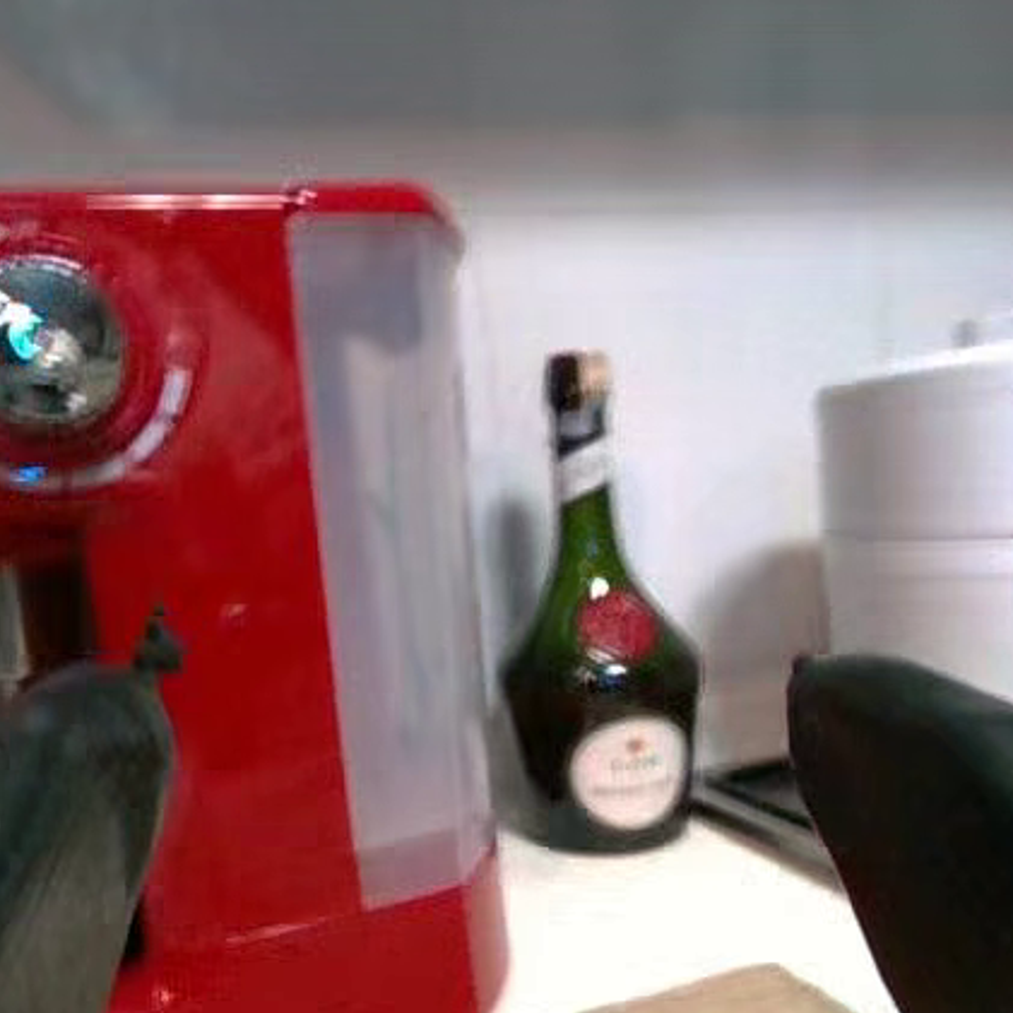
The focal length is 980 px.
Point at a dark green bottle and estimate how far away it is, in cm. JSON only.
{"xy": [597, 665], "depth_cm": 45.9}
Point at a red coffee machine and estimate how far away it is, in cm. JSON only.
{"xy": [104, 552], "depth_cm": 29.0}
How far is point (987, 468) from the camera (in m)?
0.391
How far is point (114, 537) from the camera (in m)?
0.288
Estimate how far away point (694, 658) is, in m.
0.481
